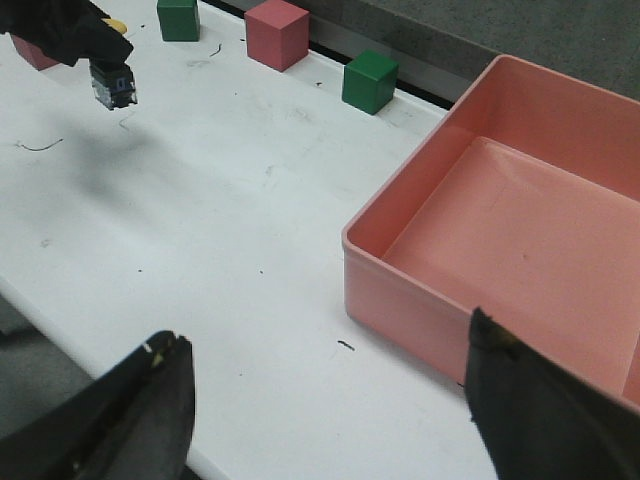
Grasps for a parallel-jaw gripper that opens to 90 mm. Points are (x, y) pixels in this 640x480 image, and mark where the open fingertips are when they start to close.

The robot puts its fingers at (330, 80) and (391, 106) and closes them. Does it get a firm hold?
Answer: Yes

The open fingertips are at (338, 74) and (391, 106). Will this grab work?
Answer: Yes

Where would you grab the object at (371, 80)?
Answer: [[340, 76], [391, 102]]

